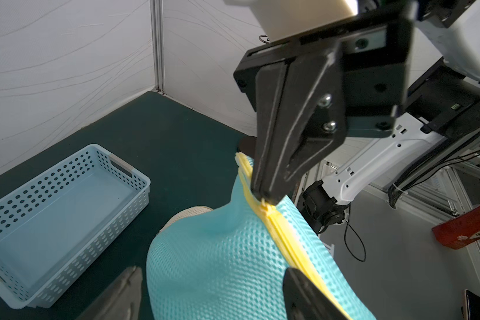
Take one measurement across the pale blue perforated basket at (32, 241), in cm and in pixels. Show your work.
Real span ≈ 21.7 cm
Edge pixels: (24, 184), (95, 259)
Apparent span = sqrt((95 - 24)^2 + (259 - 184)^2) = 103 px
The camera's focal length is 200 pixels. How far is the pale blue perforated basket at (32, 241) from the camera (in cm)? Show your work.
Distance from the camera = focal length * real span / apparent span = 200 * 21.7 / 103 = 42.1 cm
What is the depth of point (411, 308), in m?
0.454
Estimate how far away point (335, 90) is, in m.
0.111
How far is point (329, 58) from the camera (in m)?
0.101
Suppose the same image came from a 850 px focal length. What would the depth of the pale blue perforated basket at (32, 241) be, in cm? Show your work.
Distance from the camera = focal length * real span / apparent span = 850 * 21.7 / 103 = 179.1 cm
